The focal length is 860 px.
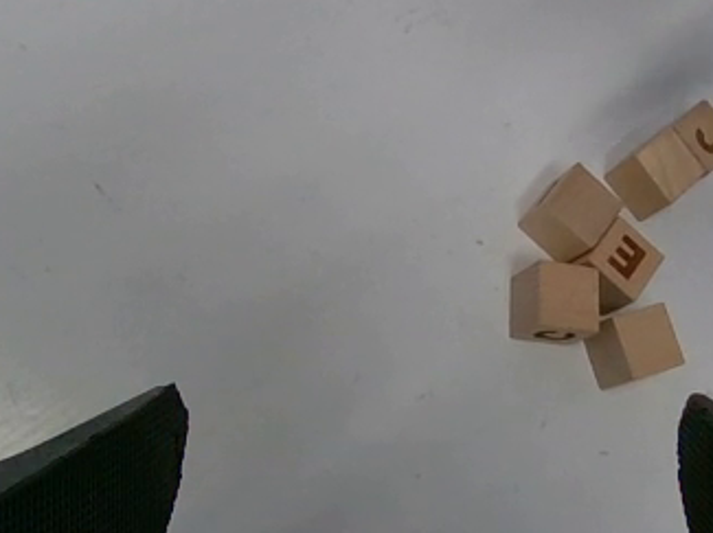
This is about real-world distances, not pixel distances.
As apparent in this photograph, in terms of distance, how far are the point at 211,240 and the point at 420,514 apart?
14.2 centimetres

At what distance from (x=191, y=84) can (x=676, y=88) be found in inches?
10.01

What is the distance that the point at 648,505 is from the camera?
14.92 inches

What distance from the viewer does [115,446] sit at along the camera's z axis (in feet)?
0.413

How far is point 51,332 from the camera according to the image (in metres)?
0.335

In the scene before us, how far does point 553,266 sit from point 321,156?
0.113 m

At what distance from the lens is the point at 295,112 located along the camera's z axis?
0.388 metres

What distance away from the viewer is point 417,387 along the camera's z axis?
14.43 inches

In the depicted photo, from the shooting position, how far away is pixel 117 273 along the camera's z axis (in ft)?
1.142

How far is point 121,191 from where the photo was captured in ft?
1.173

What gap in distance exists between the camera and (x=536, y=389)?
0.381 m

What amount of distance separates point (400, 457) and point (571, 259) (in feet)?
0.400

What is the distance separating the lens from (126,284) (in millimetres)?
347

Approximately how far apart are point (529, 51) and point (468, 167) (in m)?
0.077

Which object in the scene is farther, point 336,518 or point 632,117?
point 632,117

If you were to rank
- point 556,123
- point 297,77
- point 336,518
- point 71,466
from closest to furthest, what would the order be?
point 71,466 < point 336,518 < point 297,77 < point 556,123

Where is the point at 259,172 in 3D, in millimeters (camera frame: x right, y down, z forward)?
(-40, -40, 376)

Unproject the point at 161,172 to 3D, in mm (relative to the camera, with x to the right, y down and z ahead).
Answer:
(-79, -38, 364)

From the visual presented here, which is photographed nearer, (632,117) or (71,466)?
(71,466)

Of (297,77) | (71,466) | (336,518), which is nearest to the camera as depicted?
(71,466)

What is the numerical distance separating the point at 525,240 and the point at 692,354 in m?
0.103

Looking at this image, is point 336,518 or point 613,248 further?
point 613,248

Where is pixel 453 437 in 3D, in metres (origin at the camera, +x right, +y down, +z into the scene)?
(0.042, 0.073, 0.364)
